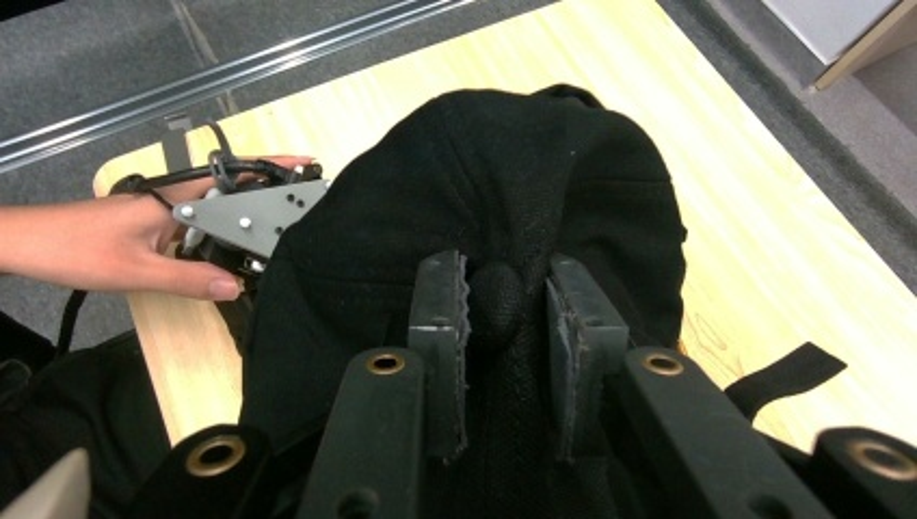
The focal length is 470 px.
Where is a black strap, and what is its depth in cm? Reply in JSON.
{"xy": [786, 375], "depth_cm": 37.9}
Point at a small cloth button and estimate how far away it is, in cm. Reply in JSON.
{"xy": [494, 303], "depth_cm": 9.2}
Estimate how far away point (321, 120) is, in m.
0.441
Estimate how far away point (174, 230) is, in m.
0.298
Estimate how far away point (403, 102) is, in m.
0.455
